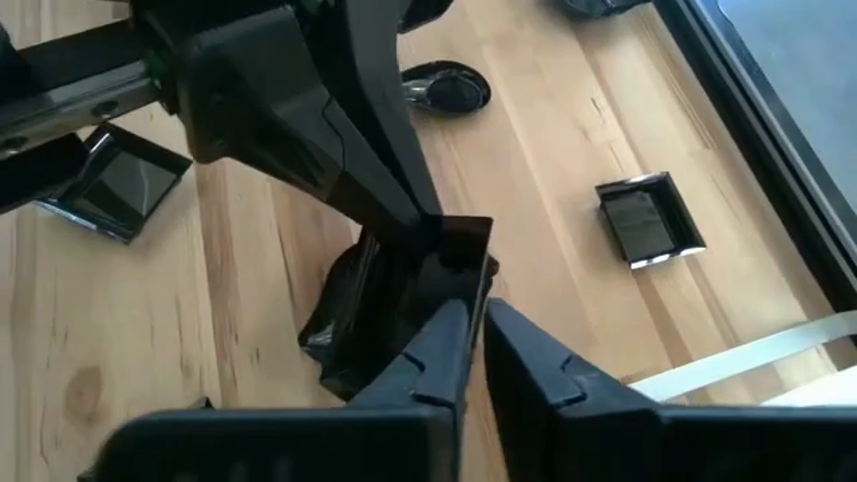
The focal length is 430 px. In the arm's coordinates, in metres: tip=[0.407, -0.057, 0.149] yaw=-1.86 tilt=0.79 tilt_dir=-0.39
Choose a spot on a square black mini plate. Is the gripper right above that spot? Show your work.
Square black mini plate: pixel (656, 233)
Where the gripper would land: (428, 385)
Error right in the image: about 0.160 m
Error up in the image: about 0.103 m
Image right, in the arm's axes = (cos(yaw), sin(yaw)) = (cos(-1.86), sin(-1.86)) = (-0.285, -0.958)
Image up, in the arm's axes = (-sin(yaw), cos(yaw)) = (0.958, -0.285)
Move = error right * image right + error up * image up = 0.160 * (-0.285, -0.958) + 0.103 * (0.958, -0.285) = (0.053, -0.183) m
New position = tip + move = (0.407, -0.057) + (0.053, -0.183) = (0.460, -0.240) m
Distance to move = sqrt(0.053^2 + (-0.183)^2) = 0.191 m
Lined up (within 0.02 m)? 0.191 >= 0.02, so no
